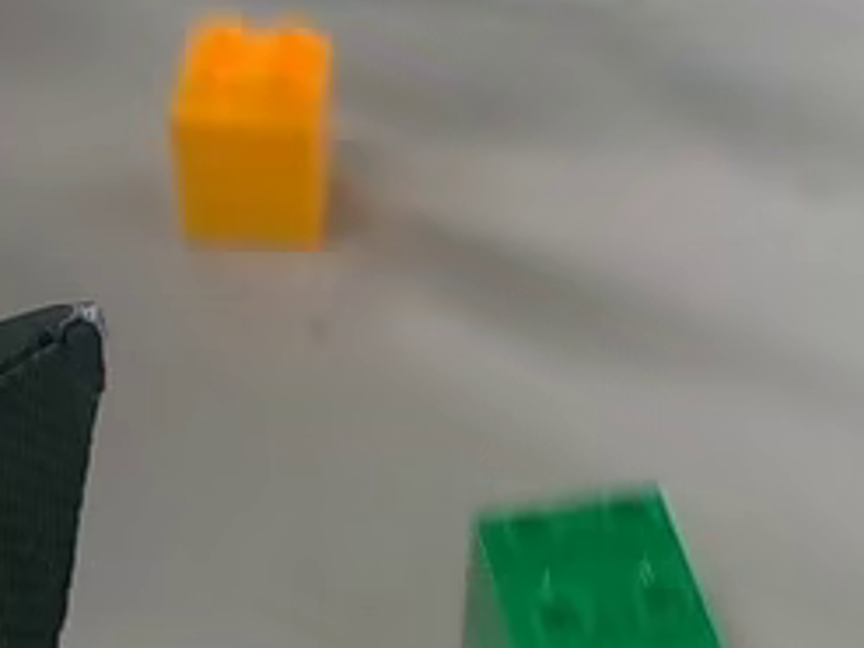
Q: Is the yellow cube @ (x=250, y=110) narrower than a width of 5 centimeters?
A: yes
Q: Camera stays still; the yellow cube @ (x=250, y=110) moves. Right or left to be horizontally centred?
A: right
